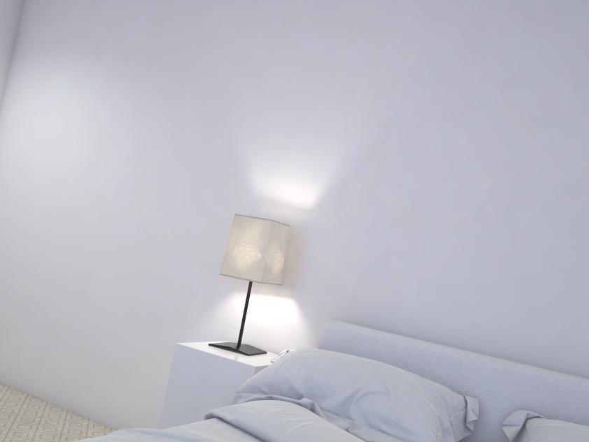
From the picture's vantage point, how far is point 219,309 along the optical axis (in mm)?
2976

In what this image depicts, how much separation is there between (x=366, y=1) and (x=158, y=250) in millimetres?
1589

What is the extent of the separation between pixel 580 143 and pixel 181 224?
6.15ft

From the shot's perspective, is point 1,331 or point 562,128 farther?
point 1,331

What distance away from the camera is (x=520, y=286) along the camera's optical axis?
7.71ft

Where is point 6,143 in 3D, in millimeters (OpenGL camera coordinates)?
(-1824, 490, -3921)

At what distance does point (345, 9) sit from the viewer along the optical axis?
9.49 ft

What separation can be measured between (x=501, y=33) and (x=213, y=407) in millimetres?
1897

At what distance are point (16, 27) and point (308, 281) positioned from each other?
2.71 m

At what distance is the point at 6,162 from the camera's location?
12.8 feet

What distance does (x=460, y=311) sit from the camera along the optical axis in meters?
2.44

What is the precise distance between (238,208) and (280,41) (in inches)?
33.0

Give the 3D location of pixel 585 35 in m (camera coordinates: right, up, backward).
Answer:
(1.11, 0.70, -2.38)

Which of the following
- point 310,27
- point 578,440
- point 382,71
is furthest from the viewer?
point 310,27

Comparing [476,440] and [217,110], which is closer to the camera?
[476,440]

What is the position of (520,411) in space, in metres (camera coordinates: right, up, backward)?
(0.77, -0.65, -2.08)

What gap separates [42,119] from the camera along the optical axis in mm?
3787

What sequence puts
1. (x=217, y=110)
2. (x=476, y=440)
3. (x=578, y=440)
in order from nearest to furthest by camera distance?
(x=578, y=440) → (x=476, y=440) → (x=217, y=110)

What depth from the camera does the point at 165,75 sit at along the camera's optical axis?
3.36 m

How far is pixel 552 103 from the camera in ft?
7.86

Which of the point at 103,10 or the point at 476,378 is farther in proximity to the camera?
the point at 103,10

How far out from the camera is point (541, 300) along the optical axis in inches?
90.8

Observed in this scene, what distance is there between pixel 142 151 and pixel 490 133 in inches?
72.3
